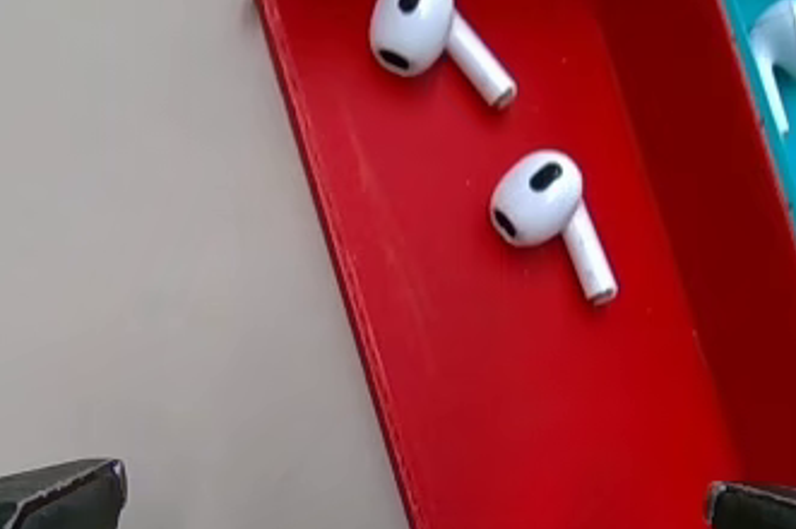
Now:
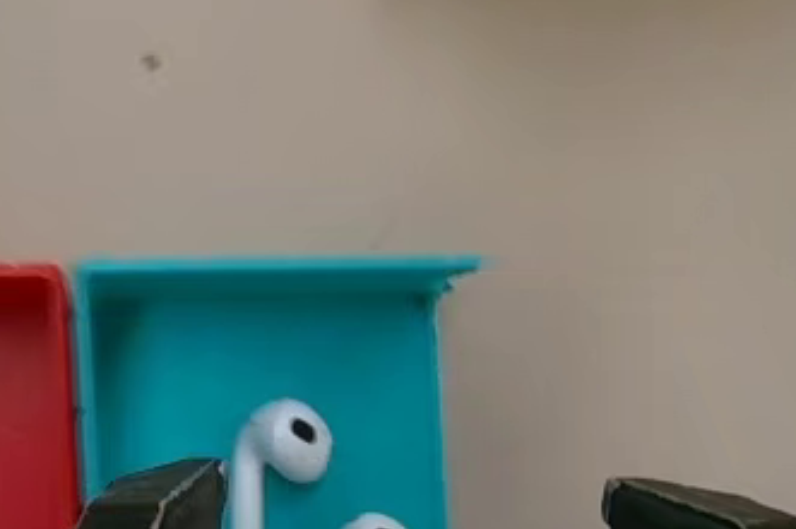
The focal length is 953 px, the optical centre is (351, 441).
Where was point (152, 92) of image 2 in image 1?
out of view
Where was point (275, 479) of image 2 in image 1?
[782, 78]
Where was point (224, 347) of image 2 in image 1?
out of view
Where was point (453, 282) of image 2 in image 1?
out of view
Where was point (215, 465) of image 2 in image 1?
on the gripper
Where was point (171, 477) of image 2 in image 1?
on the gripper
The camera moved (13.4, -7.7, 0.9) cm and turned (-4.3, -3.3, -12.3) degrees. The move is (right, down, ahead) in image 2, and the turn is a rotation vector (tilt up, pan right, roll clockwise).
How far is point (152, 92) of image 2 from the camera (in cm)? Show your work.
Match in image 1: out of view, so can't triangulate
Estimated depth ≈ 18.1 cm
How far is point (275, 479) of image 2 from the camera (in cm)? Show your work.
Match in image 1: (782, 78)
Lens distortion: small
Corrected for the turn = (782, 78) rotated by (4.3, 3.3, 12.3) degrees = (944, 95)
Shift in x = 944 - 275 = 669 px
Pixels from centre = 944 - 351 = 593 px
Depth = (focal length × move right - pixels from centre × move ahead) / shift = (953 × 13.4 - 593 × 0.9) / 669 = (12770.2 - 533.7) / 669 = 12236.5 / 669 = 18.3 cm
